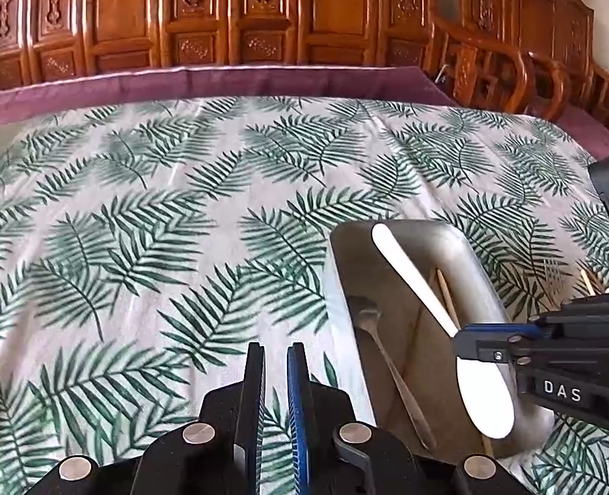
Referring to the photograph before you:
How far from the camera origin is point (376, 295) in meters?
0.337

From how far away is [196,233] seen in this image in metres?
0.376

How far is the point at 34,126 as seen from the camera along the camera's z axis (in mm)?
557

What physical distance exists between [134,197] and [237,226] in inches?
5.16

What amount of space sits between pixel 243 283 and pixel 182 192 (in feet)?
0.512

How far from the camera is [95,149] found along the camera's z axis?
0.498 m

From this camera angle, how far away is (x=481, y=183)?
50.8cm

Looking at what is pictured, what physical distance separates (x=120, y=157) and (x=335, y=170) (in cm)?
28.2

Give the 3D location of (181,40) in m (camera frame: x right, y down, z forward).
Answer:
(-0.386, -0.670, 1.123)

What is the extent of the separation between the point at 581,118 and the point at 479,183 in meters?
1.123

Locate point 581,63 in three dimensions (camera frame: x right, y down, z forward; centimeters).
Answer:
(121.2, -79.3, 128.6)

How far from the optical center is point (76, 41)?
1.047m

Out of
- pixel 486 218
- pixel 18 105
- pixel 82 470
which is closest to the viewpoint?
pixel 82 470

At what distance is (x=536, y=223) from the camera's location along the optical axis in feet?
1.483

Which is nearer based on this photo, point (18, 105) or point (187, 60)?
point (18, 105)

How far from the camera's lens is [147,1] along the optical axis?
1036mm

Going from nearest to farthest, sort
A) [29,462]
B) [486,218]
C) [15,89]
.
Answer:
[29,462], [486,218], [15,89]

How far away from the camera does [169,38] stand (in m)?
1.108

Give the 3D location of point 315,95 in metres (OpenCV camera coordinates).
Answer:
(0.031, -0.391, 0.980)

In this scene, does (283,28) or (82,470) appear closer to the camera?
(82,470)

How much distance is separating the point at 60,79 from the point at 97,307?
1207 millimetres

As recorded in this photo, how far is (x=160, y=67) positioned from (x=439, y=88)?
89.0 cm

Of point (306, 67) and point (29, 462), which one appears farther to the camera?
point (306, 67)
